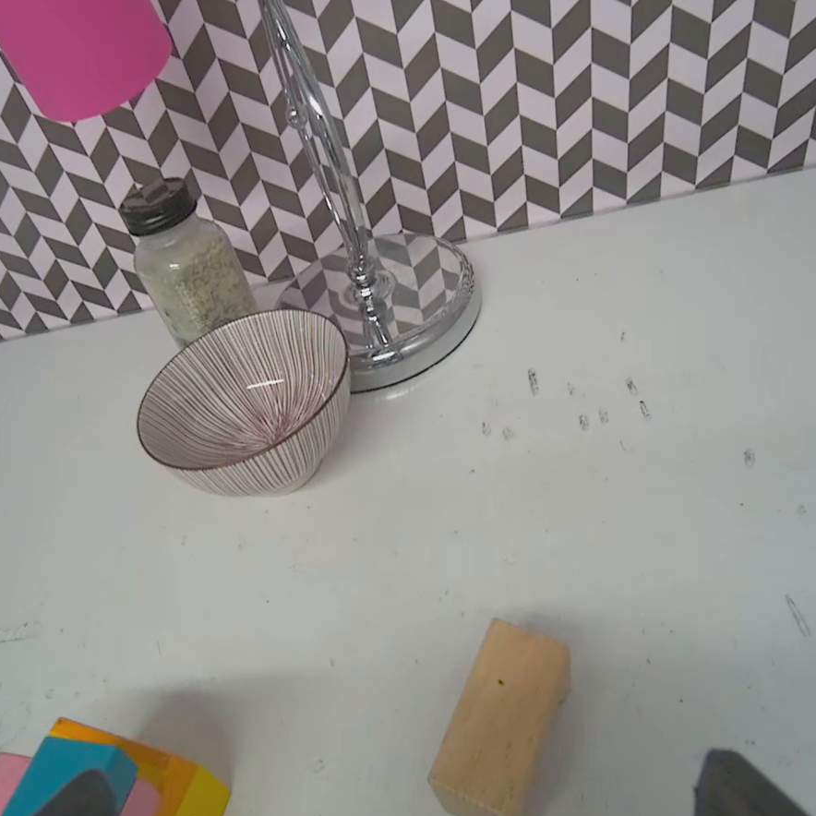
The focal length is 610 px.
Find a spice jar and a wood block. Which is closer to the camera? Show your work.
Spice jar: at (188, 269), depth ~ 36.8 cm
Wood block: at (497, 734), depth ~ 20.2 cm
Depths: 20.2 < 36.8
Closer: wood block
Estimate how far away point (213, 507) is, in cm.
34.4
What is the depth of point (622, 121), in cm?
44.6
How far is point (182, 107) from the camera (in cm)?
44.6
